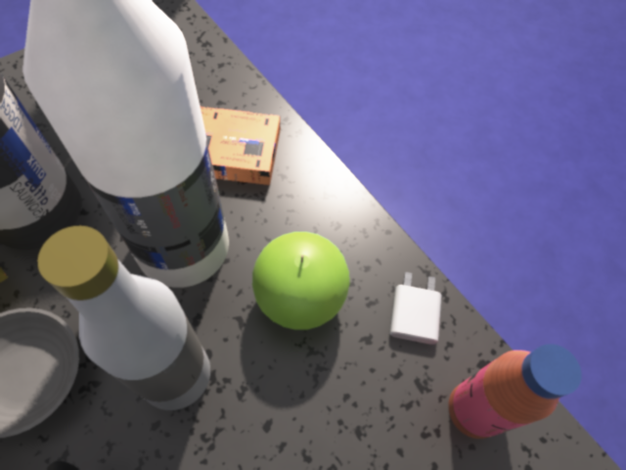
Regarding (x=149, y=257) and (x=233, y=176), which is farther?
(x=233, y=176)

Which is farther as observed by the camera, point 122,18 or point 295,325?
point 295,325

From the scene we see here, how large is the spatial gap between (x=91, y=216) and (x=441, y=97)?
48.87 inches

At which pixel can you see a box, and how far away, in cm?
(242,144), 51.6 cm

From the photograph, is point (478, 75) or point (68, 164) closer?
point (68, 164)

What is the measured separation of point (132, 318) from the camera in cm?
27.1

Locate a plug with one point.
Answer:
(416,311)

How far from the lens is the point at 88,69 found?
0.812ft

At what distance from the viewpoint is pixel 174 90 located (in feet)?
0.91

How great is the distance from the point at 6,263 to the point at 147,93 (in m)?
0.30

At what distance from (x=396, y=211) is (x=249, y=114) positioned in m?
0.83

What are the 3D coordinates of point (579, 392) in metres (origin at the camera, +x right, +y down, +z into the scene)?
(0.588, 0.347, 1.117)

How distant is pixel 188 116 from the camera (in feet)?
1.00

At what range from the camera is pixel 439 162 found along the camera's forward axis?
1397 mm

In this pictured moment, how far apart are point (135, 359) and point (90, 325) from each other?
0.116ft

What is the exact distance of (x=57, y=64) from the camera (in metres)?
0.25

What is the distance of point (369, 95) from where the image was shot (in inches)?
59.06

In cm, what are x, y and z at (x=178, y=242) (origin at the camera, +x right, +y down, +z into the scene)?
(-10.4, 0.6, 39.3)

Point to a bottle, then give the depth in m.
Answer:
[126,320], 0.268 m

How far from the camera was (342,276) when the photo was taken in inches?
16.19
